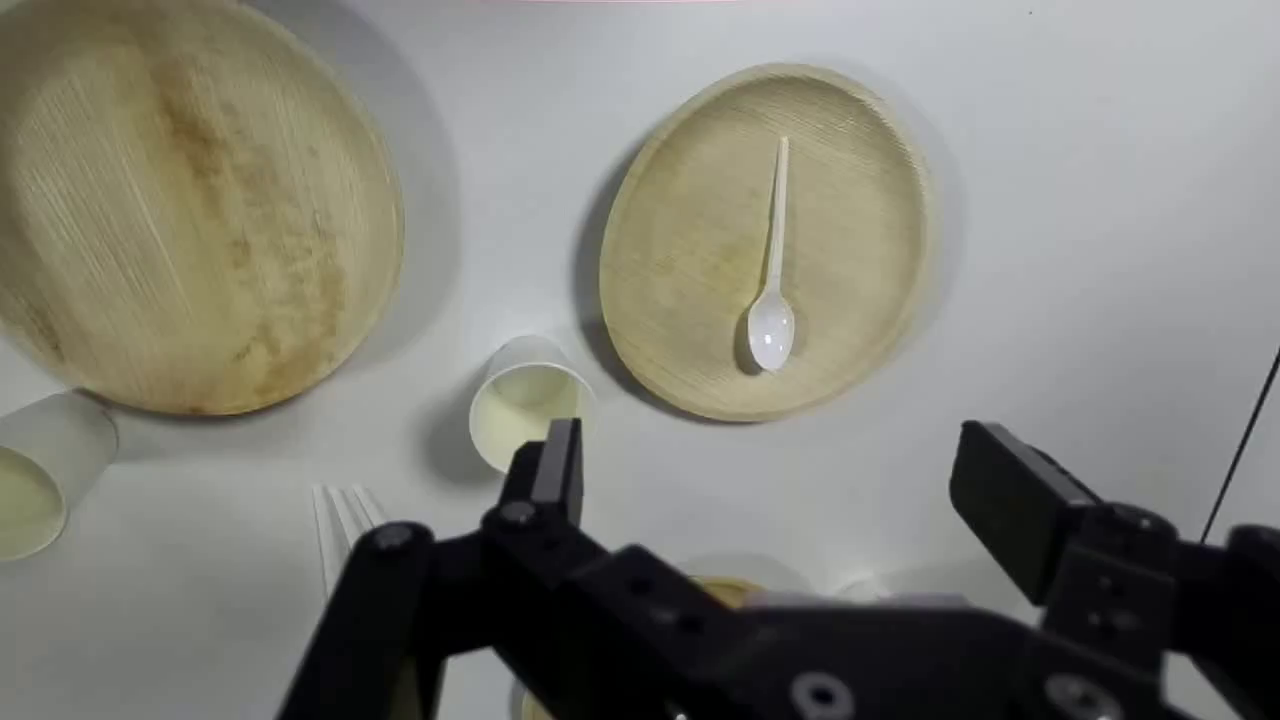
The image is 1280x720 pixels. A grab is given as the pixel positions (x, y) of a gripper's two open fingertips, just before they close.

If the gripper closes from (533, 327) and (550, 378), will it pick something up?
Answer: Yes

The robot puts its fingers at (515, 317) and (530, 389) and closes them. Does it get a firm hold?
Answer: Yes

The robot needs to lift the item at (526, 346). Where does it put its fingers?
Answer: [[484, 365], [581, 348]]

